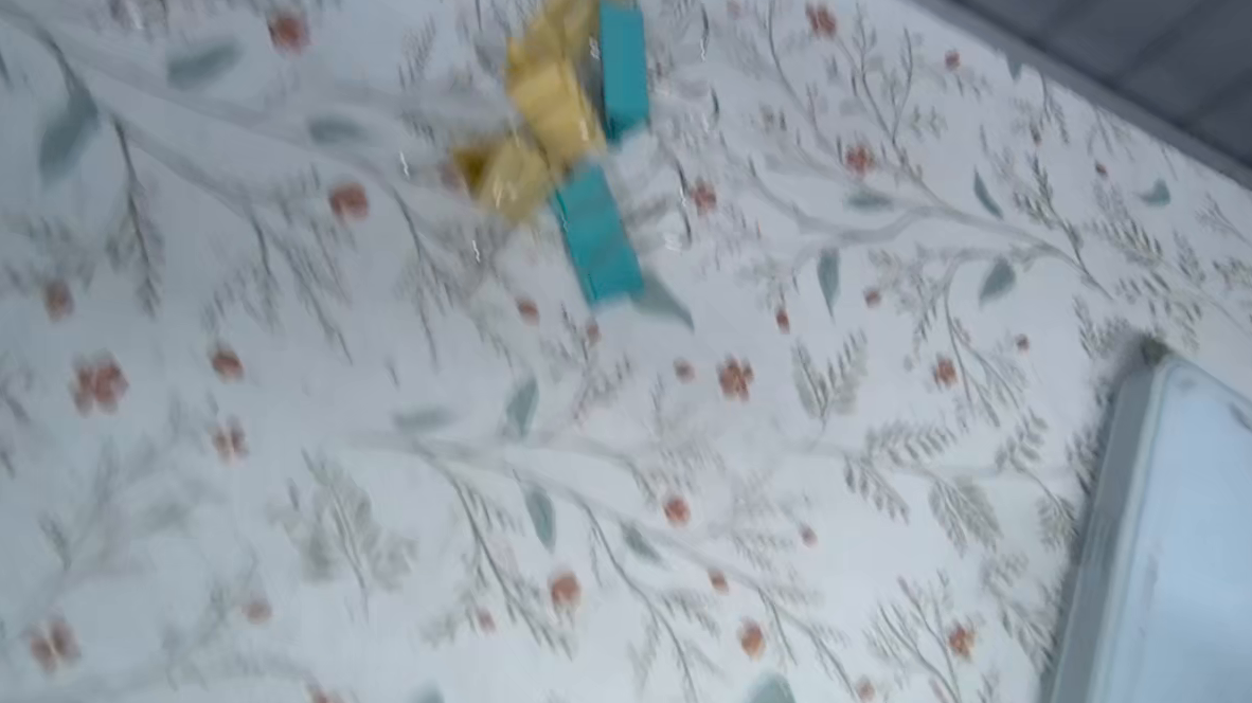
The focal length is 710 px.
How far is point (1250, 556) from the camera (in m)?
0.321
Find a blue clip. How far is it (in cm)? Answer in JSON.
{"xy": [587, 210], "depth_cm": 29.0}
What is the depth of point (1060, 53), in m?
0.441
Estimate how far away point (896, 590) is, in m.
0.302
